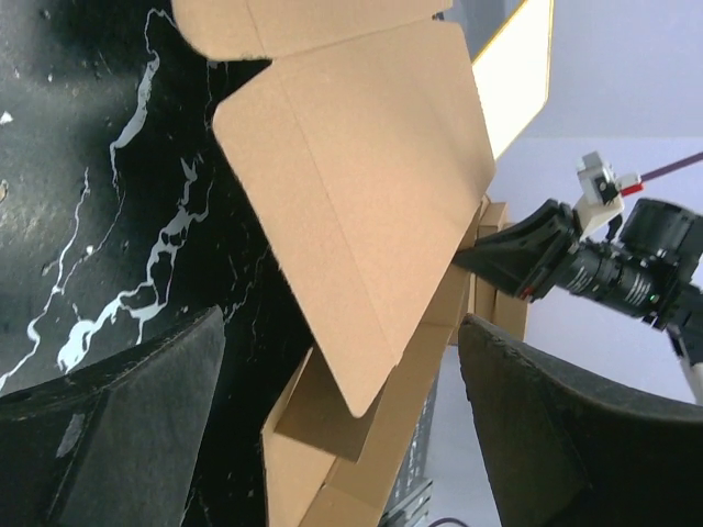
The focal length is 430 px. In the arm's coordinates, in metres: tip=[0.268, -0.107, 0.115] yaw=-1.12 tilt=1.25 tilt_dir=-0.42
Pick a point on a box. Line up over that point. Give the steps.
Box: at (359, 147)
Where the gripper would land: (127, 289)
Gap right in the picture ≈ 0.112 m
Gap up in the picture ≈ 0.065 m
Picture right, in the arm's axes = (cos(yaw), sin(yaw)) = (cos(-1.12), sin(-1.12)) = (0.436, -0.900)
Picture up, in the arm's axes = (-sin(yaw), cos(yaw)) = (0.900, 0.436)
Move = gap right × picture right + gap up × picture up = 0.112 × (0.436, -0.900) + 0.065 × (0.900, 0.436) = (0.107, -0.072) m
Goal = tip + move = (0.268, -0.107) + (0.107, -0.072) = (0.375, -0.179) m
Length of the move = √(0.107² + (-0.072)²) = 0.129 m
Lined up before moving (within 0.02 m)? 0.129 ≥ 0.02, so no
